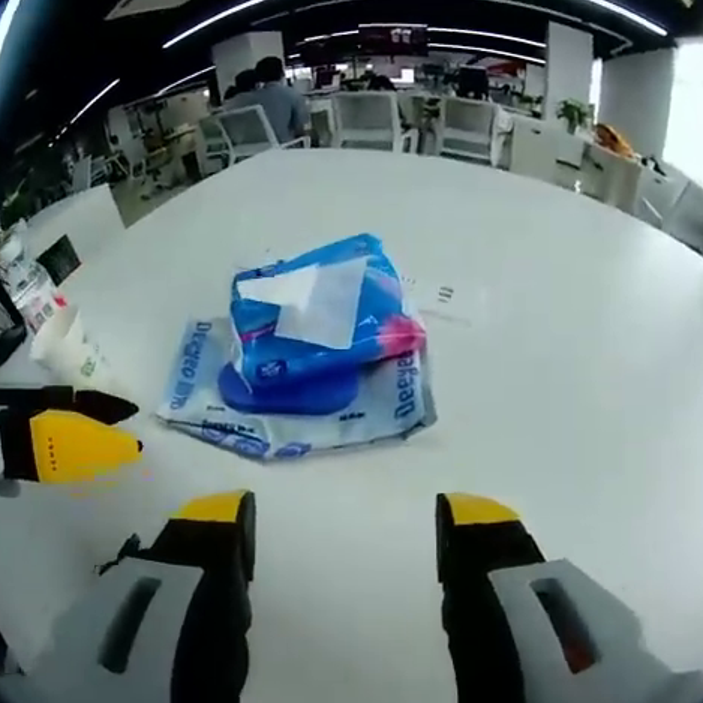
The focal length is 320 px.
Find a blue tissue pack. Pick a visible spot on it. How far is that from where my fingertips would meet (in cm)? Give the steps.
Where the fingertips would meet: pixel (362, 484), depth: about 12.8 cm
Blue tissue pack: pixel (321, 312), depth: about 21.1 cm
Ahead = object depth - fingertip depth = 21.1 - 12.8 = 8.3 cm
Right of the fingertips: about -2.1 cm
Down from the fingertips: about -8.4 cm
Total distance = sqrt(ahead^2 + right^2 + down^2) = sqrt(8.3^2 + (-2.1)^2 + (-8.4)^2) = 12.0 cm
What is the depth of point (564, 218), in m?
0.37
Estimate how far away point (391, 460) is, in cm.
19.2
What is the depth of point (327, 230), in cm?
36.9
